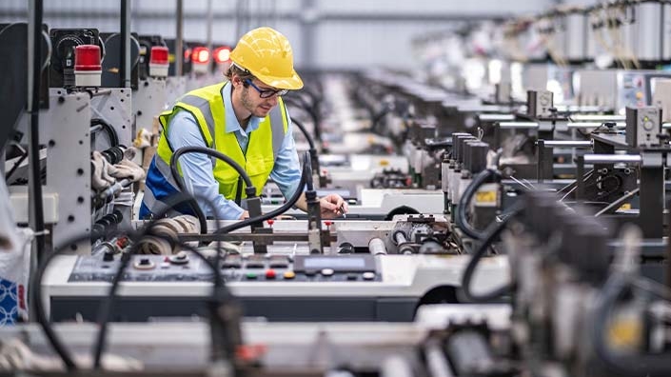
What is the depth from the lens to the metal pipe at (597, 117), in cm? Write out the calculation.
Opposite edges: (570, 118), (625, 118)
True size parallel to the image plane ≈ 30.5 cm
Apparent size = 625 - 570 = 55 px
Focal length ≈ 1220 px
Distance = focal length · true size / apparent size = 1220 · 30.5 / 55 = 676.5 cm
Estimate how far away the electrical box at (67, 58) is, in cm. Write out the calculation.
Opposite edges: (69, 28), (69, 89)
True size parallel to the image plane ≈ 23.9 cm
Apparent size = 89 - 28 = 61 px
Distance = focal length · true size / apparent size = 1220 · 23.9 / 61 = 478.0 cm
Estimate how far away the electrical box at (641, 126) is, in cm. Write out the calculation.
Opposite edges: (643, 106), (643, 146)
True size parallel to the image plane ≈ 13.7 cm
Apparent size = 146 - 106 = 40 px
Distance = focal length · true size / apparent size = 1220 · 13.7 / 40 = 417.9 cm
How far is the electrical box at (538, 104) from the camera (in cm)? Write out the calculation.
Opposite edges: (539, 90), (539, 118)
True size parallel to the image plane ≈ 15.0 cm
Apparent size = 118 - 90 = 28 px
Distance = focal length · true size / apparent size = 1220 · 15.0 / 28 = 653.6 cm
